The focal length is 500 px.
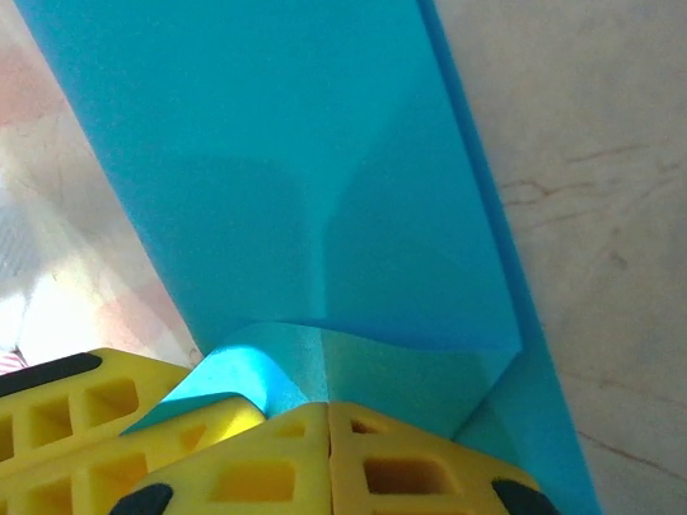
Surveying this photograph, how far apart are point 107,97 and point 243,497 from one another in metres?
0.085

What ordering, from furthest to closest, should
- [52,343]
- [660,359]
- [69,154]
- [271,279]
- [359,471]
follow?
1. [52,343]
2. [69,154]
3. [271,279]
4. [359,471]
5. [660,359]

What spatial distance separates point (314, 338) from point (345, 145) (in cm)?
3.8

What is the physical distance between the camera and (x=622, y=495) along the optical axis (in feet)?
0.188

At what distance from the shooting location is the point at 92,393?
109 mm

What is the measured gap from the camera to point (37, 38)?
4.74 inches

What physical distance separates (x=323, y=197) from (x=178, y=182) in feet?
0.139

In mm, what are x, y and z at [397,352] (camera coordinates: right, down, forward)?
(8, 14, 73)

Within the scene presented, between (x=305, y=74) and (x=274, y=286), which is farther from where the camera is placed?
(x=274, y=286)

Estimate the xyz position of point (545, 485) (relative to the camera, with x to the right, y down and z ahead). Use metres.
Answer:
(0.025, 0.029, 0.064)

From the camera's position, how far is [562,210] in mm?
47

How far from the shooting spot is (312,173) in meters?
0.068

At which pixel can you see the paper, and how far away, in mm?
(253, 101), 70 mm

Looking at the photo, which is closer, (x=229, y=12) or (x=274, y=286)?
(x=229, y=12)

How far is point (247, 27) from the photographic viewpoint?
0.211 ft

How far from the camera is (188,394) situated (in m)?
0.102

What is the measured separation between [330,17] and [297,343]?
0.057 metres

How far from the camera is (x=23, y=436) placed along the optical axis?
0.099 meters
